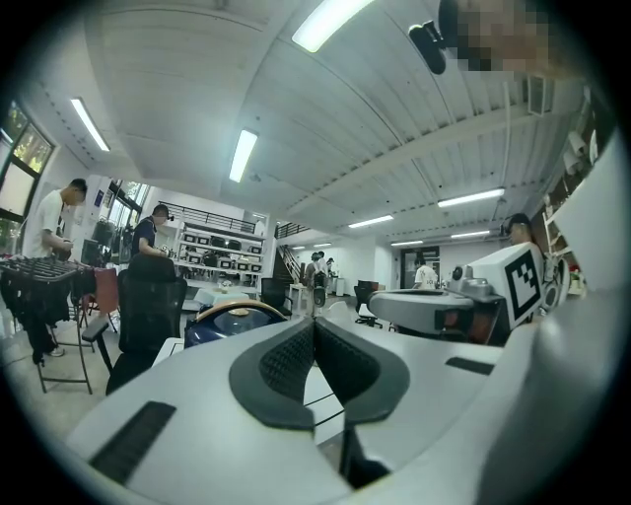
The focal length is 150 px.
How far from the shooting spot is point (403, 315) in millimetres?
132

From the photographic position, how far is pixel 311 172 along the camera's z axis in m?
2.493

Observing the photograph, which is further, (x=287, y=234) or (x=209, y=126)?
(x=287, y=234)

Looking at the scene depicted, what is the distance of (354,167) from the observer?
2247 millimetres

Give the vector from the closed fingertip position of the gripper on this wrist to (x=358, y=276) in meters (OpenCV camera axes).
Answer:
(1.586, 1.000, 5.003)

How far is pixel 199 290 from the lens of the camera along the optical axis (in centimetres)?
208.9

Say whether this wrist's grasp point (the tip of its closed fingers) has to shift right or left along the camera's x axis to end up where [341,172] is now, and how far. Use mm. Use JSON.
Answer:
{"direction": "right", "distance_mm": 482}

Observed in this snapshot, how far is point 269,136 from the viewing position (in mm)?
1731

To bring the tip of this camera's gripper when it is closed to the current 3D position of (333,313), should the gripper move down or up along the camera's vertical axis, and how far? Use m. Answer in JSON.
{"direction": "down", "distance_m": 0.529}

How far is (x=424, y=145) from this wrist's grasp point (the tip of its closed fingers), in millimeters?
2311

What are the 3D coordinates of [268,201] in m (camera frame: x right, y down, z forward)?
(-1.183, -1.201, 3.750)

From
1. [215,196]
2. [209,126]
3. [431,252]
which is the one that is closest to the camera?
[209,126]

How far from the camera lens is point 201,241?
265.4 centimetres

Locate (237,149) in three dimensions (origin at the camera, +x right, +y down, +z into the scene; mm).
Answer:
(-941, -1206, 1524)

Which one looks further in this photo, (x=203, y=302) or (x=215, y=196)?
(x=215, y=196)

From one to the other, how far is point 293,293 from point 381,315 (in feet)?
14.144

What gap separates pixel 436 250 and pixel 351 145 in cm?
515.1

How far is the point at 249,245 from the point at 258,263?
51.8 cm

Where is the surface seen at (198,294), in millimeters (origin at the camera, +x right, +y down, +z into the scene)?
(-1937, 801, 2086)

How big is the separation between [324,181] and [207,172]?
2.354 meters

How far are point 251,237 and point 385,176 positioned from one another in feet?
10.279

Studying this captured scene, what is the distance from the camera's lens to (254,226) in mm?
8547

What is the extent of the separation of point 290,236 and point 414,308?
20.962 ft

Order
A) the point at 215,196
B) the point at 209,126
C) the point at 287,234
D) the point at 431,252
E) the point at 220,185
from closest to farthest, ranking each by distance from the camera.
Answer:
1. the point at 209,126
2. the point at 220,185
3. the point at 215,196
4. the point at 431,252
5. the point at 287,234

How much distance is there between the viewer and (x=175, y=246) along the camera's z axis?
232.9 cm

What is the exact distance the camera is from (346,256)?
5486 mm

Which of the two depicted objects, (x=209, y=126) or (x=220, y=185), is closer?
(x=209, y=126)
